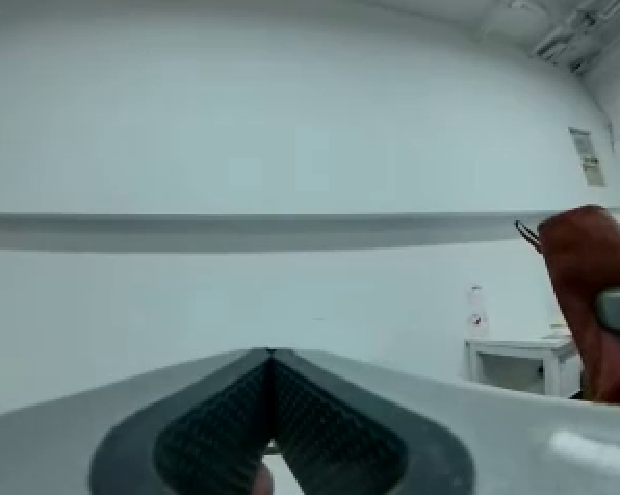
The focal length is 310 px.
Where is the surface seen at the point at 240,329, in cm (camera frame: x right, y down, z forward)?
(-29.7, 36.6, 135.5)

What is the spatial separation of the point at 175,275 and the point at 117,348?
40.7 centimetres

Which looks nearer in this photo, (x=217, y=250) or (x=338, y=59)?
(x=217, y=250)

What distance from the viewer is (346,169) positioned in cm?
146.6

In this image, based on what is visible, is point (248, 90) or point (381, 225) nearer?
point (248, 90)

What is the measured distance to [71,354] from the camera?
3.673 feet

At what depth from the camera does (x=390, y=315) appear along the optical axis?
1.57m

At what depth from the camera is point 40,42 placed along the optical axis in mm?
1084

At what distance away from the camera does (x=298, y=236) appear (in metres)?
1.49

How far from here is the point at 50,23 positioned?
3.640ft

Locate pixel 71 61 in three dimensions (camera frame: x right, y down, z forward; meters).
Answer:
(-1.205, -0.919, 1.134)

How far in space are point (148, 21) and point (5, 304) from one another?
163.6 cm

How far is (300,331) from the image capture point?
143.0 cm

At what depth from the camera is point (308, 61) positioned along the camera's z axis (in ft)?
5.00

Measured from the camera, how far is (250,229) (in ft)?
4.69

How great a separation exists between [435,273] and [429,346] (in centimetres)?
37.9

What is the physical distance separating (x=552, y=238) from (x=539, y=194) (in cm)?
215.9

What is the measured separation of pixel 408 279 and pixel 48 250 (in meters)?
1.75

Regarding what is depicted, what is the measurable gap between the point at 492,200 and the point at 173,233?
1.73m

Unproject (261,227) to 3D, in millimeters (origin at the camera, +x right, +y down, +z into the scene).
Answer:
(-226, -90, 1447)

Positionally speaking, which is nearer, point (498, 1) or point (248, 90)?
point (248, 90)
